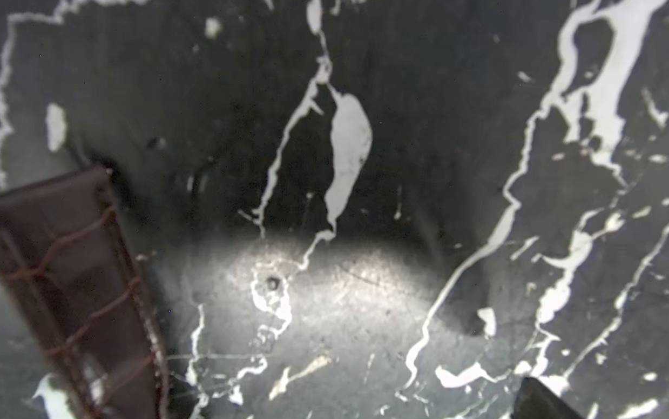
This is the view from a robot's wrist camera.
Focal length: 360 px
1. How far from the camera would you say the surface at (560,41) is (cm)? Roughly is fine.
7
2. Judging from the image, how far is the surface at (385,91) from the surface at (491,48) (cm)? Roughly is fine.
2
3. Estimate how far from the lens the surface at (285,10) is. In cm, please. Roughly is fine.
6
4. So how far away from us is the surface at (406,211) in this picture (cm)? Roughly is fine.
8
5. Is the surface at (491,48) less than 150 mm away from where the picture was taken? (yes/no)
Yes
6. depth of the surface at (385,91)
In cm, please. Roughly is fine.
7
